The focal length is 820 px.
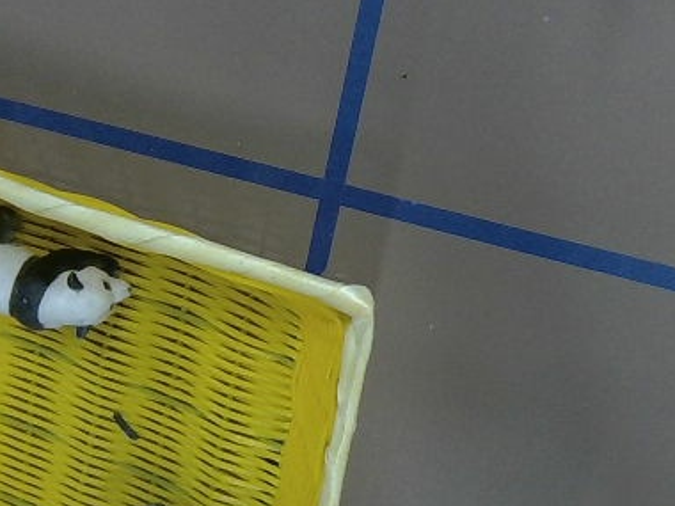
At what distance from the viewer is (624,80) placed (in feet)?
1.08

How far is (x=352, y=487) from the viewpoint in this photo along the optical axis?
0.40 metres

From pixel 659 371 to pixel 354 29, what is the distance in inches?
7.84

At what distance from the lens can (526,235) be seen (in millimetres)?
353

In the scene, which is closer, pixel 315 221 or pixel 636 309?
pixel 636 309

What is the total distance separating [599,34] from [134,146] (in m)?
0.21

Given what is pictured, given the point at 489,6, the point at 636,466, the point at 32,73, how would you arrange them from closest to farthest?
the point at 489,6 → the point at 636,466 → the point at 32,73

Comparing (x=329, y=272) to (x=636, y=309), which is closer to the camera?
(x=636, y=309)

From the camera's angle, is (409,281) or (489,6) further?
(409,281)

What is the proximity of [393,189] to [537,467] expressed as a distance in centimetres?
14.5

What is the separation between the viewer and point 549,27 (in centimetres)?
33.2

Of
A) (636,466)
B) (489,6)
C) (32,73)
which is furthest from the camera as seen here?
(32,73)

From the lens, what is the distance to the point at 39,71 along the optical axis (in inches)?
15.48

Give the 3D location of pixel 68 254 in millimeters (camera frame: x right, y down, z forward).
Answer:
(-123, 1, 381)

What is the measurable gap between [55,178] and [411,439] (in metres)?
0.21

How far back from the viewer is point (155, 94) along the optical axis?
0.38 metres

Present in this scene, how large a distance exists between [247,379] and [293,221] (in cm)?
7.7

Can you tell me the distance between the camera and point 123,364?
15.96 inches

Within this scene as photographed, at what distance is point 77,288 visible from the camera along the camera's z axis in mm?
361

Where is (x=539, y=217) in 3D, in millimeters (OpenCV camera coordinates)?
(87, -15, 351)

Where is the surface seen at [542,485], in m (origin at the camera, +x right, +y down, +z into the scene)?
(0.095, 0.108, 0.377)

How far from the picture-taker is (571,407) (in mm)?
365

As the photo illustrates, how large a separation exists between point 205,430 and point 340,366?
12.2 centimetres
